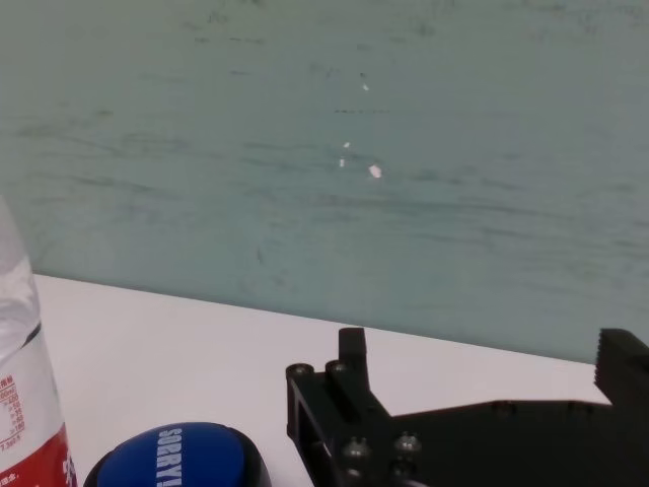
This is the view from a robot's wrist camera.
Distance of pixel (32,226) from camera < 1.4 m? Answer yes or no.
yes
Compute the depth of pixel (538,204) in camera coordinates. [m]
0.399
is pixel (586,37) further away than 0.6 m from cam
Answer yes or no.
no
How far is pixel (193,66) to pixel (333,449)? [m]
0.422
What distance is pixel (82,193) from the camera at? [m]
0.571
